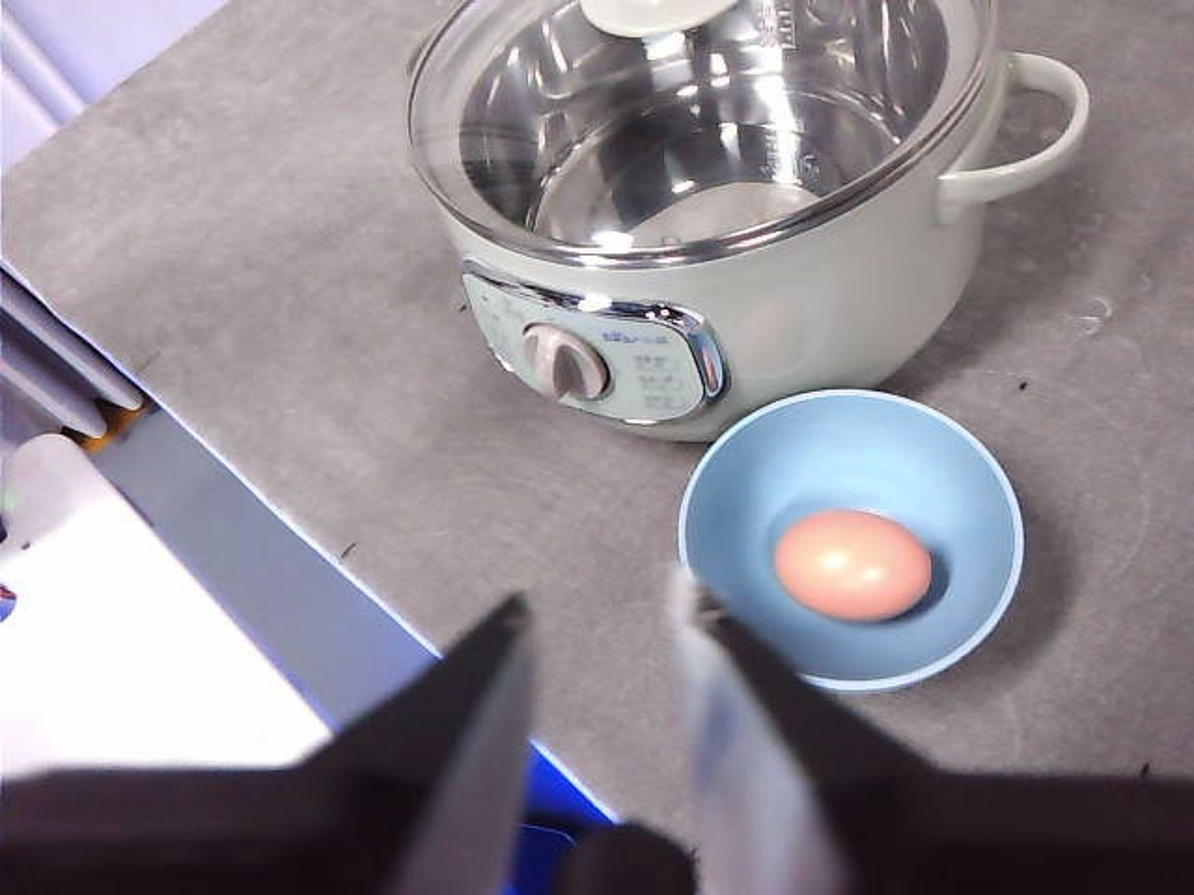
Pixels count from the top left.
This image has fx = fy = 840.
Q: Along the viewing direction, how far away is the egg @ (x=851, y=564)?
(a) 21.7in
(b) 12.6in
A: (b)
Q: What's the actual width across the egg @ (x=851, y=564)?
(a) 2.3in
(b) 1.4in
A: (a)
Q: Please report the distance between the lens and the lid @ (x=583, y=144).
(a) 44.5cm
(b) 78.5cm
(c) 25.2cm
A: (a)
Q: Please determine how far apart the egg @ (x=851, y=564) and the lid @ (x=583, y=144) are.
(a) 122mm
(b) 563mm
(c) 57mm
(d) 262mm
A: (d)
